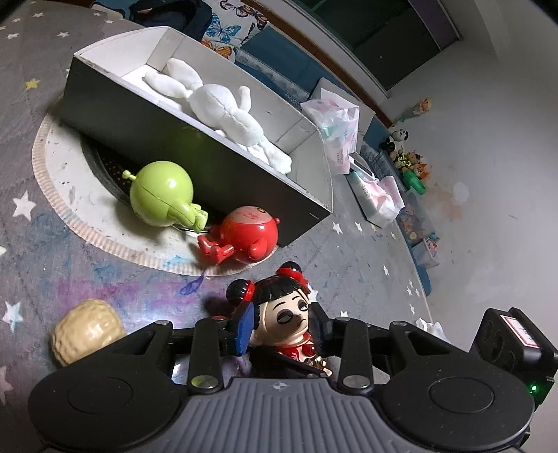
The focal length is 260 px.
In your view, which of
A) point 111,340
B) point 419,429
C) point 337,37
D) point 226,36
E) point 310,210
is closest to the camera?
point 419,429

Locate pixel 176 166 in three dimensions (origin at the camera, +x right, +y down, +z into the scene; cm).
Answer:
(-7.6, -5.8, 17.2)

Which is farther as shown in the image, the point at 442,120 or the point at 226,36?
the point at 442,120

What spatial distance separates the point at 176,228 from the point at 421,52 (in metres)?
3.416

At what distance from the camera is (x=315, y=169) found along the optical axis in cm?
31.3

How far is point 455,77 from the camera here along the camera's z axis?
186.3 centimetres

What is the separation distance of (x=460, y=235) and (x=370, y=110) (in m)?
1.288

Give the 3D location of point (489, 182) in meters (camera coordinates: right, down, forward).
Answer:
(1.719, -0.521, 1.581)

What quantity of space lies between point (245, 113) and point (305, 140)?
0.395 ft

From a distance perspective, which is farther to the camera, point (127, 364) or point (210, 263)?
point (210, 263)

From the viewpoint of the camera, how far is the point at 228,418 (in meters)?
0.047

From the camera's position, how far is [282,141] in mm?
375

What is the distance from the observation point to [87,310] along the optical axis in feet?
0.315

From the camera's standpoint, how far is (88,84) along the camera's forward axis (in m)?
0.131

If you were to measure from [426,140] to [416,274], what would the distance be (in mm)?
2164

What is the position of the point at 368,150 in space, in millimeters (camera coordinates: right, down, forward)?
(824, -893, 2231)

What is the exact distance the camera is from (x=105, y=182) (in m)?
0.173

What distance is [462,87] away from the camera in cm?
180.1

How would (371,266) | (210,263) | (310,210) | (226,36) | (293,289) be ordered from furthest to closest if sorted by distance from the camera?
(226,36) → (371,266) → (310,210) → (210,263) → (293,289)

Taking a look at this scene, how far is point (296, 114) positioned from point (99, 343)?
0.358 metres

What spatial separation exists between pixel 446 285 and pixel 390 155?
133.1 cm

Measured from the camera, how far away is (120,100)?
146 millimetres
